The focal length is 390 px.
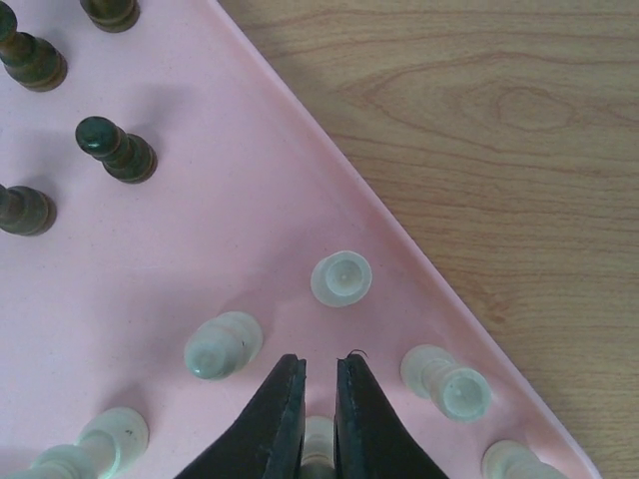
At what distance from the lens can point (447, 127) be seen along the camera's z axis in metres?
0.139

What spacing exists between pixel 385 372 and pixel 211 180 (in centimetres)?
8.5

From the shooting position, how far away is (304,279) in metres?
0.127

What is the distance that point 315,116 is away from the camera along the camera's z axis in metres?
0.138

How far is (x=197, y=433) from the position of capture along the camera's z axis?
4.72 inches

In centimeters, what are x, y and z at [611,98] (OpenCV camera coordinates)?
(10.8, -5.2, 14.3)

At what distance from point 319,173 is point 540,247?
81 mm

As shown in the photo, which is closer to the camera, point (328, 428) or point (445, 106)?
point (328, 428)

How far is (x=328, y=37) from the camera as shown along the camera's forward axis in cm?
14.2

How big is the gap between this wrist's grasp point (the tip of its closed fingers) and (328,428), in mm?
34

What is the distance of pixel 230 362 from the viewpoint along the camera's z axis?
0.086 m

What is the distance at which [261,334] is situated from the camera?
12.3 centimetres

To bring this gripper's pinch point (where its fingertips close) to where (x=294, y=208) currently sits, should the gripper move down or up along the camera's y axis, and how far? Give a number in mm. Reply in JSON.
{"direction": "up", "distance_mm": 44}

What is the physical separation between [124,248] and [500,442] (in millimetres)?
135

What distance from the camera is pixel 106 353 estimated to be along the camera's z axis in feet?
0.401

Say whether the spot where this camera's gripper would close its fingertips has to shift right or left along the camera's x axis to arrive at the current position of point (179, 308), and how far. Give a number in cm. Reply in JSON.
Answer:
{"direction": "left", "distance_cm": 4.6}

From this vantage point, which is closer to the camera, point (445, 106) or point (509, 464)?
point (509, 464)

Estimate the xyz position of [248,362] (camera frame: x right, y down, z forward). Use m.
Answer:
(-0.021, 0.036, 0.114)

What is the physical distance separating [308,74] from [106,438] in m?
0.129

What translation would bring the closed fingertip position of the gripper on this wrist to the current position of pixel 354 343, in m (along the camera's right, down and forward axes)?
(0.010, 0.000, 0.030)

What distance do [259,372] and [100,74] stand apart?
115mm

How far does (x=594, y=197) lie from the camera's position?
0.138 m

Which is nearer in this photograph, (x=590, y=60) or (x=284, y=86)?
(x=284, y=86)

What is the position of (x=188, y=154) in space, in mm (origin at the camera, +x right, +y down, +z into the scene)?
(-44, -28, 132)

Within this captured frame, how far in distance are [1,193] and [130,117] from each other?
45 mm
